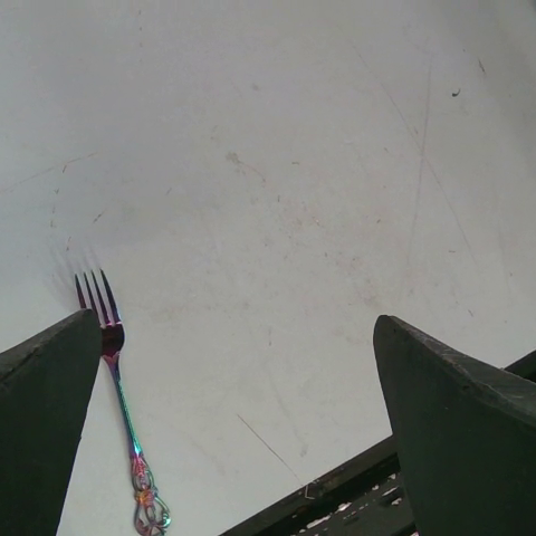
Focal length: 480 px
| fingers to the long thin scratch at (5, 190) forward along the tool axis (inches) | 8 |
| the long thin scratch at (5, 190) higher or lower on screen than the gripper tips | higher |
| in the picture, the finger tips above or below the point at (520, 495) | above |
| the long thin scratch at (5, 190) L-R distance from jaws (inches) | 7 to the left |
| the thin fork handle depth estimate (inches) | 14 |
